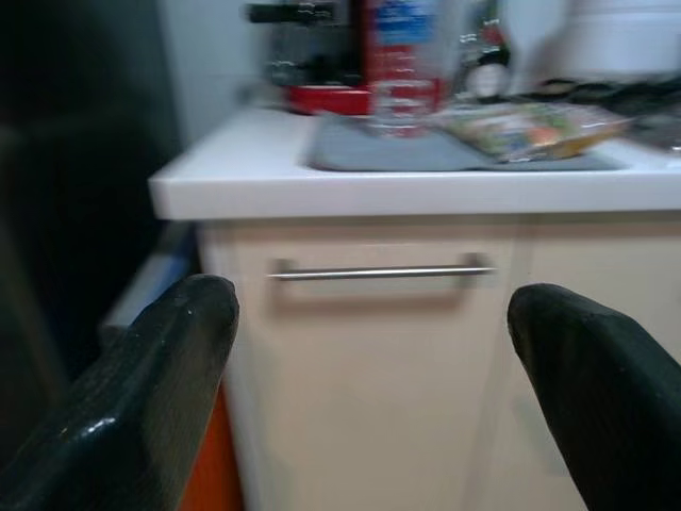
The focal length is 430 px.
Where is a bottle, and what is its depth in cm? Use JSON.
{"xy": [485, 53], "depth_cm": 72.0}
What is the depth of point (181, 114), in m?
0.86
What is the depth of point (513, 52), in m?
0.74
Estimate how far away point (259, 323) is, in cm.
43.3
